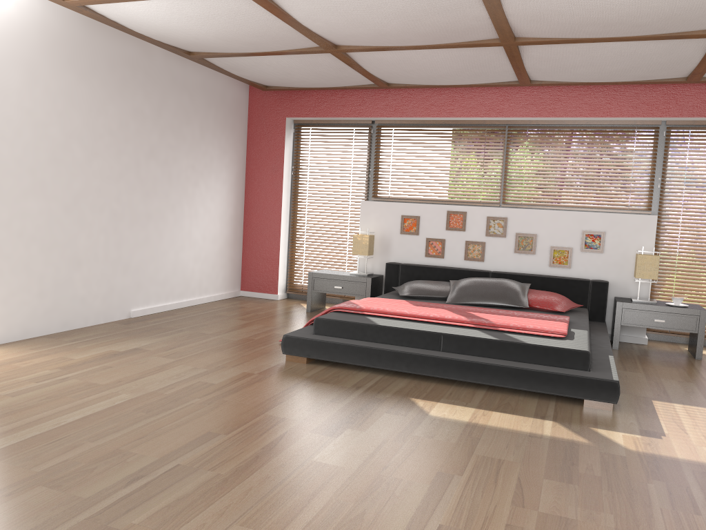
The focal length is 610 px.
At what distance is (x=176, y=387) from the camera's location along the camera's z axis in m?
3.54

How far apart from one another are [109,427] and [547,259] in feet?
14.5

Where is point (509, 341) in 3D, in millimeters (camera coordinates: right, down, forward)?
(994, 489, 3892)

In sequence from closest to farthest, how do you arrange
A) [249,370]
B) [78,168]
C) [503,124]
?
[249,370], [78,168], [503,124]

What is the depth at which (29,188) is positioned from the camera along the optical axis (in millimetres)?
4430

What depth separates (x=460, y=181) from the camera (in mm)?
6560

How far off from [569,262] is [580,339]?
76.6 inches

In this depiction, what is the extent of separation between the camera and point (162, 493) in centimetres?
225

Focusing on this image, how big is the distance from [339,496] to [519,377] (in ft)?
5.84

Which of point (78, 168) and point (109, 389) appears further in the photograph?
point (78, 168)

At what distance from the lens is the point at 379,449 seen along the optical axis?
2.78 m

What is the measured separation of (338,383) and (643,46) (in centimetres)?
319

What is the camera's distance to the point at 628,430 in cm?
325

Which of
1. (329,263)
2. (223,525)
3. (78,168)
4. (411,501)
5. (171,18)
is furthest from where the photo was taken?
(329,263)

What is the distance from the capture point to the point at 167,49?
17.1ft

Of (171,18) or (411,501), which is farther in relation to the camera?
(171,18)

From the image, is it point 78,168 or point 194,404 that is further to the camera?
point 78,168

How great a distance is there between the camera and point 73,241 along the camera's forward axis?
486 centimetres

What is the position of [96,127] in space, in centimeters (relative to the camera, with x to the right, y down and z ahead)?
(-209, -112, 499)

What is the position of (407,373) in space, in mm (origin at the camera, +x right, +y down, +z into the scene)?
(372, 738, 4153)

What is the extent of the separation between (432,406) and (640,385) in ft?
5.55

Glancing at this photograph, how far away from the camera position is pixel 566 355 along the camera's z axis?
3.77 m

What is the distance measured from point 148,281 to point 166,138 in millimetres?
1365
